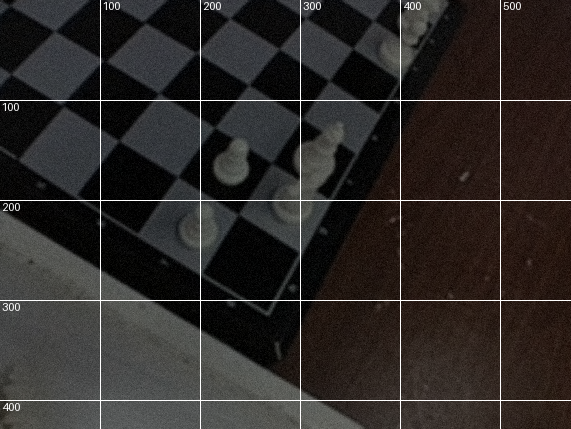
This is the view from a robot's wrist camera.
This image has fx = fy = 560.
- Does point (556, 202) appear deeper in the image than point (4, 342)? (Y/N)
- Y
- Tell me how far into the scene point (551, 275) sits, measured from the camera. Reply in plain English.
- Looking through the camera, point (551, 275) is about 0.308 meters away.
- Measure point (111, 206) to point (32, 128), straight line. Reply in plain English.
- Going straight from point (111, 206) to point (32, 128) covers 0.053 meters.
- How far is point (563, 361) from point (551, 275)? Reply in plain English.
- A straight line from point (563, 361) to point (551, 275) would be 0.054 meters long.
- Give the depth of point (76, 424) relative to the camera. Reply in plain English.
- In this image, the depth of point (76, 424) is roughly 0.198 meters.
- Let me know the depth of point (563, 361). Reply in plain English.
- The camera is separated from point (563, 361) by 0.285 meters.
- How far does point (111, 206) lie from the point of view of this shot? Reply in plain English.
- The estimated depth of point (111, 206) from the camera is 0.227 meters.
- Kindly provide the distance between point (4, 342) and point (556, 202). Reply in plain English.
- Between point (4, 342) and point (556, 202), the distance is 0.324 meters.
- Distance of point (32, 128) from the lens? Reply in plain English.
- Point (32, 128) sits 0.230 meters from the camera.
